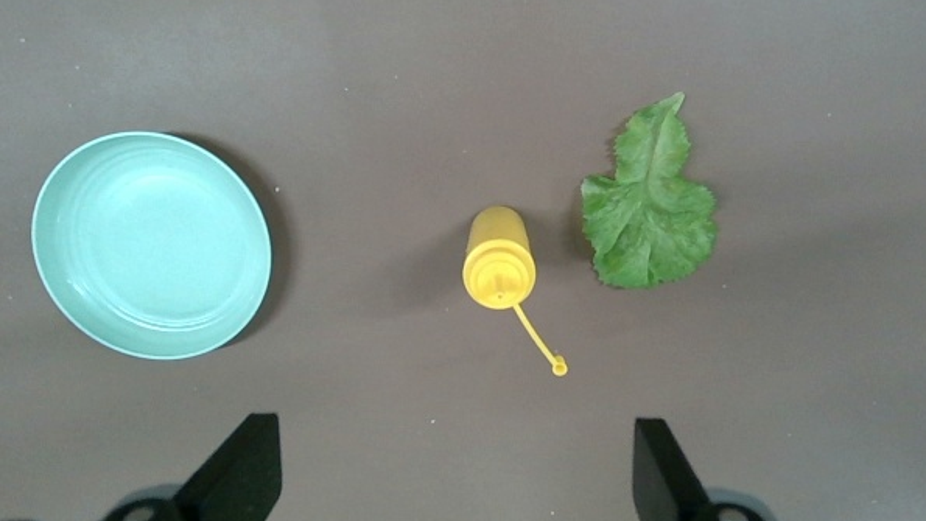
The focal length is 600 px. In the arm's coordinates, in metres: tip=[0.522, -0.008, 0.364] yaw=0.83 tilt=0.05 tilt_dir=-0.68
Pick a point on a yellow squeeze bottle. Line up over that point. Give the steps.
Yellow squeeze bottle: at (500, 268)
Spot straight below the gripper: (481, 239)
Gap right in the image ≈ 0.013 m
Gap up in the image ≈ -0.013 m
Image right, in the arm's axes = (cos(yaw), sin(yaw)) = (cos(0.83), sin(0.83)) = (0.675, 0.738)
Image up, in the arm's axes = (-sin(yaw), cos(yaw)) = (-0.738, 0.675)
Move = gap right * image right + gap up * image up = 0.013 * (0.675, 0.738) + (-0.013) * (-0.738, 0.675) = (0.018, 0.001) m
Target = tip + move = (0.522, -0.008) + (0.018, 0.001) = (0.540, -0.007) m
Distance to move = sqrt(0.018^2 + 0.001^2) = 0.018 m
Already lined up (within 0.02 m)? 0.018 < 0.02, so yes
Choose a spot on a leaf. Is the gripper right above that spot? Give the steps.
Leaf: at (648, 216)
Spot straight below the gripper: (481, 239)
Gap right in the image ≈ 0.141 m
Gap up in the image ≈ -0.005 m, after correcting for the viewing angle (in raw pixels, the point is above the landing spot)
Image right, in the arm's axes = (cos(yaw), sin(yaw)) = (cos(0.83), sin(0.83)) = (0.675, 0.738)
Image up, in the arm's axes = (-sin(yaw), cos(yaw)) = (-0.738, 0.675)
Move = gap right * image right + gap up * image up = 0.141 * (0.675, 0.738) + (-0.005) * (-0.738, 0.675) = (0.099, 0.101) m
Target = tip + move = (0.522, -0.008) + (0.099, 0.101) = (0.621, 0.093) m
Distance to move = sqrt(0.099^2 + 0.101^2) = 0.141 m
Lined up (within 0.02 m)? 0.141 >= 0.02, so no
